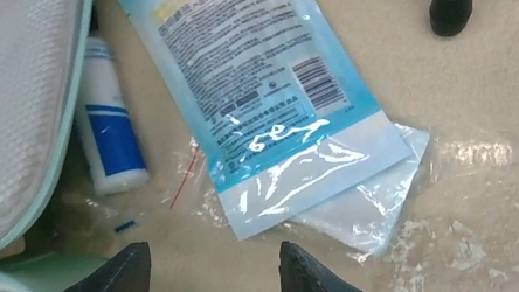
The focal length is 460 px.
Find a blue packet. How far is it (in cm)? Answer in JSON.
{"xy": [290, 127], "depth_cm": 22.9}
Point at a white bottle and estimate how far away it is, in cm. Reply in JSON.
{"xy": [103, 118], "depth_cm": 24.0}
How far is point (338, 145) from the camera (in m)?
0.23
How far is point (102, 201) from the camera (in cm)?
26.7
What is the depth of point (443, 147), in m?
0.23
